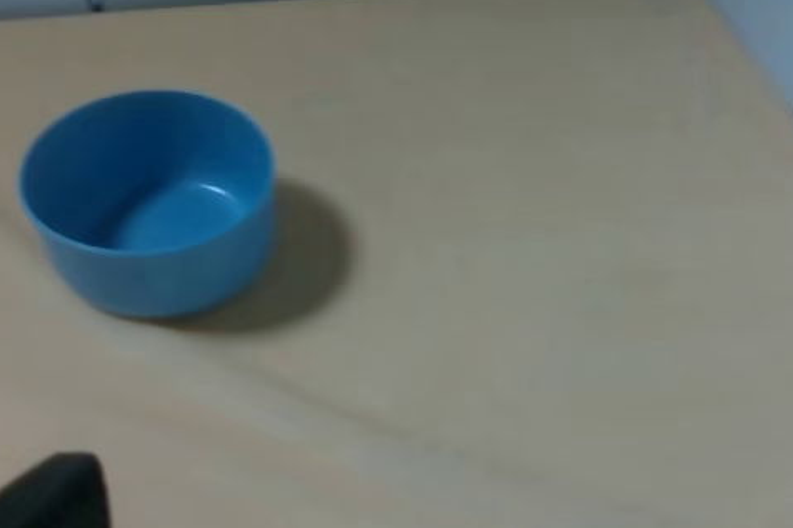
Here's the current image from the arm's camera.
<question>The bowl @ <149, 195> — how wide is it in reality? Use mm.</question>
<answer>roughly 110 millimetres</answer>
